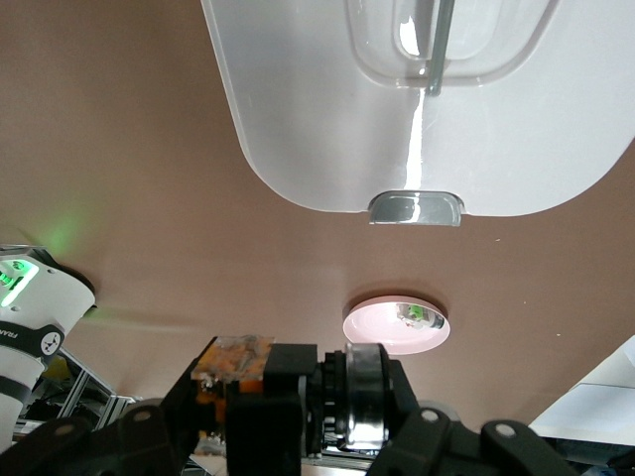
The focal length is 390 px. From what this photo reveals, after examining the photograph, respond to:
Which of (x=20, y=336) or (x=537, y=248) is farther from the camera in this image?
(x=20, y=336)

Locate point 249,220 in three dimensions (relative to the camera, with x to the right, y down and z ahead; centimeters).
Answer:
(-9.7, -2.9, 52.6)

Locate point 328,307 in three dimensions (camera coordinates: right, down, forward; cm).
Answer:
(1.4, 11.6, 67.7)

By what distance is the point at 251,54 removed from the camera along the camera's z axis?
20.6 centimetres

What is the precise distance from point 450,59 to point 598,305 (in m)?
0.577

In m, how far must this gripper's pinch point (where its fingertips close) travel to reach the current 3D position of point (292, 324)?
0.585

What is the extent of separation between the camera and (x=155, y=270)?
0.644 metres

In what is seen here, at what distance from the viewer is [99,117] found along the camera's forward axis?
422 millimetres

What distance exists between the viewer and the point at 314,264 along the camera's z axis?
58.6cm

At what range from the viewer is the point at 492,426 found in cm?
10.5

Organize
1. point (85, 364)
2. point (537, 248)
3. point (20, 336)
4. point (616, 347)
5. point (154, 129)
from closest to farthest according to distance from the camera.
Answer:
point (154, 129), point (537, 248), point (20, 336), point (616, 347), point (85, 364)

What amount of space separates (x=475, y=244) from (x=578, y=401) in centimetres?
67.0

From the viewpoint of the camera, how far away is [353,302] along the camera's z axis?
657 millimetres

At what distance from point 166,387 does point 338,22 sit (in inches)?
44.92

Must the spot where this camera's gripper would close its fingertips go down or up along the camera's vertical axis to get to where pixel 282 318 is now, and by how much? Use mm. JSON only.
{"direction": "down", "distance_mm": 82}

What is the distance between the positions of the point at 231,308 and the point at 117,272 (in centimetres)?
20.6

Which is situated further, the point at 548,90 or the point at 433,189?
the point at 433,189

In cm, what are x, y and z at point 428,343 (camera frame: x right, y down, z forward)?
(19.8, 18.7, 70.7)

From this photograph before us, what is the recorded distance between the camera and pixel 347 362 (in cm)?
13.2

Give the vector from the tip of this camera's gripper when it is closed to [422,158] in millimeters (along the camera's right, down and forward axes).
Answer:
(74, -115, 78)

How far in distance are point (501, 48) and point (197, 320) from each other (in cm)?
71.4

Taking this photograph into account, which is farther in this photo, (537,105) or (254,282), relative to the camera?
(254,282)

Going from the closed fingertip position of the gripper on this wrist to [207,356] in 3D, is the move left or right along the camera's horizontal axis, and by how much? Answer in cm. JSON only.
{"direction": "left", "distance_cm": 3.0}

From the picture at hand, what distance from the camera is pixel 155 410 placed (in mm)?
113

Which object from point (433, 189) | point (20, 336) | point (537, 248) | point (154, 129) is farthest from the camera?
point (20, 336)

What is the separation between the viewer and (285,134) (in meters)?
0.241

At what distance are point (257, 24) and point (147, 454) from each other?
19.3 centimetres
